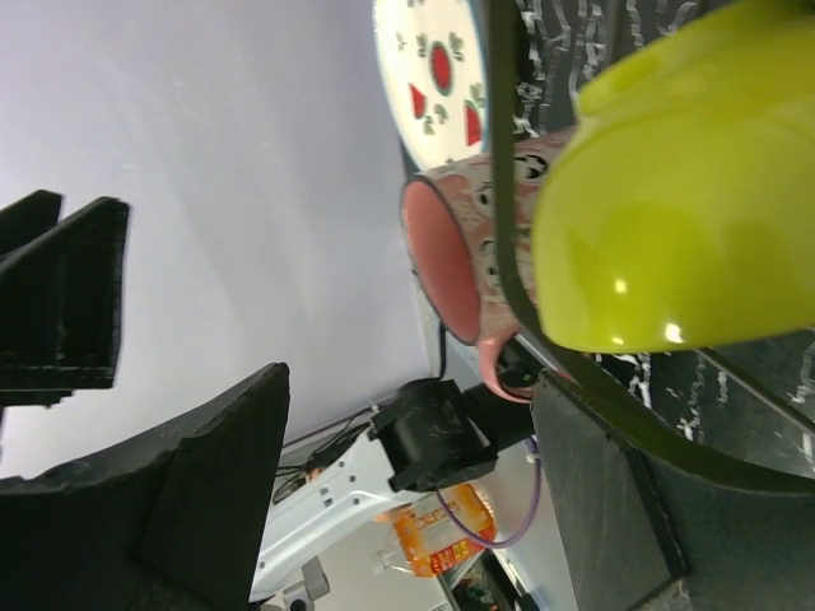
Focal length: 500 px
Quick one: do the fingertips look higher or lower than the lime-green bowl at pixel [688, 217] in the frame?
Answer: Lower.
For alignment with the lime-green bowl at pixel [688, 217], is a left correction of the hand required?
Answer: No.
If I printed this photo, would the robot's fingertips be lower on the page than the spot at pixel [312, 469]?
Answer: No.
